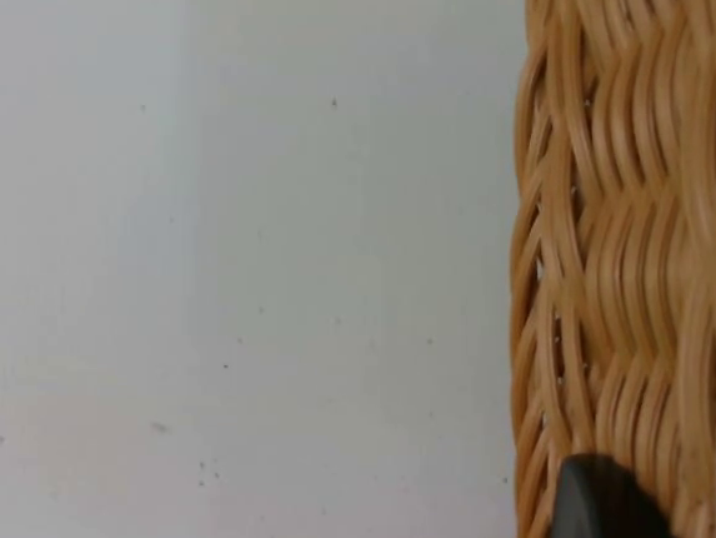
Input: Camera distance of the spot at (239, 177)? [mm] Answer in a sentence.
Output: From where the picture was taken, the spot at (239, 177) is about 166 millimeters away.
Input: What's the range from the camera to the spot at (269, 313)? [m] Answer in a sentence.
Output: In this image, the depth of the spot at (269, 313) is roughly 0.166 meters.
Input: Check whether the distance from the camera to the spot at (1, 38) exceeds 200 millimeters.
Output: Nope
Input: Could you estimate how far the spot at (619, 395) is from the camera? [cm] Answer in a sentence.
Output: Seen from the camera, the spot at (619, 395) lies at a depth of 11.0 centimeters.
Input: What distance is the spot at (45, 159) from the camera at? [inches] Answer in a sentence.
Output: The distance from the camera to the spot at (45, 159) is 6.0 inches.
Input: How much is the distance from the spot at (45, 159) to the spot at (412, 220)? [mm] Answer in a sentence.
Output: The estimated distance from the spot at (412, 220) to the spot at (45, 159) is 79 millimeters.
